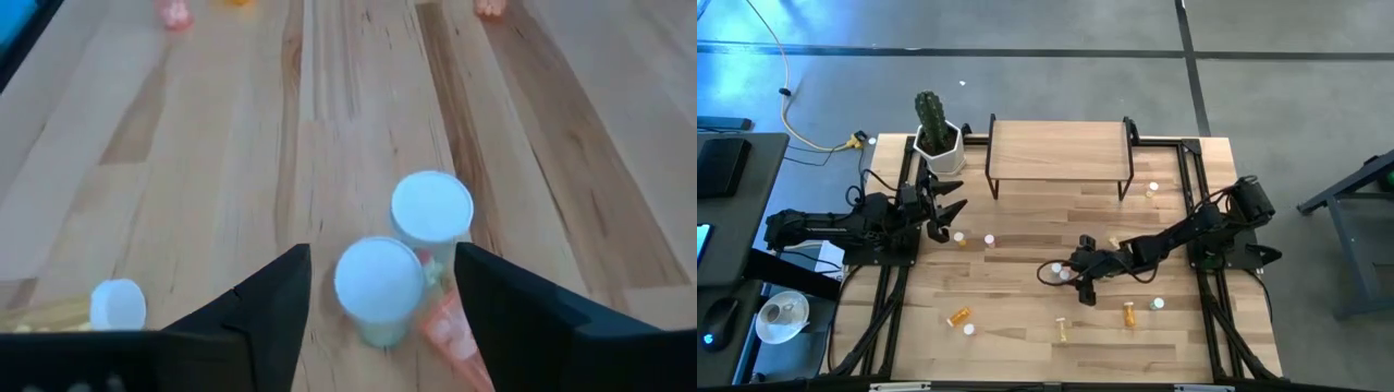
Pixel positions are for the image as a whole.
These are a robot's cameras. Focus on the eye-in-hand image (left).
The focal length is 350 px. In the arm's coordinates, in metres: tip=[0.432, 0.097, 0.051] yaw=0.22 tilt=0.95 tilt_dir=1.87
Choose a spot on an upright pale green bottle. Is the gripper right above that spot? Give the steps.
Upright pale green bottle: at (380, 286)
Spot straight below the gripper: (389, 256)
Offset right in the image ≈ -0.003 m
Offset up in the image ≈ -0.010 m
Image right, in the arm's axes = (cos(yaw), sin(yaw)) = (cos(0.22), sin(0.22)) = (0.976, 0.218)
Image up, in the arm's axes = (-sin(yaw), cos(yaw)) = (-0.218, 0.976)
Move = offset right * image right + offset up * image up = -0.003 * (0.976, 0.218) + (-0.010) * (-0.218, 0.976) = (-0.001, -0.010) m
New position = tip + move = (0.432, 0.097) + (-0.001, -0.010) = (0.431, 0.087) m
Length of the move = sqrt((-0.001)^2 + (-0.010)^2) = 0.010 m
Lined up (within 0.02 m)? 0.010 < 0.02, so yes
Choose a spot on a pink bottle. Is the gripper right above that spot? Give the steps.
Pink bottle: at (452, 328)
Spot straight below the gripper: (389, 256)
Offset right in the image ≈ 0.025 m
Offset up in the image ≈ -0.008 m
Image right, in the arm's axes = (cos(yaw), sin(yaw)) = (cos(0.22), sin(0.22)) = (0.976, 0.218)
Image up, in the arm's axes = (-sin(yaw), cos(yaw)) = (-0.218, 0.976)
Move = offset right * image right + offset up * image up = 0.025 * (0.976, 0.218) + (-0.008) * (-0.218, 0.976) = (0.026, -0.002) m
New position = tip + move = (0.432, 0.097) + (0.026, -0.002) = (0.458, 0.095) m
Length of the move = sqrt(0.026^2 + (-0.002)^2) = 0.026 m
Lined up (within 0.02 m)? 0.026 >= 0.02, so no
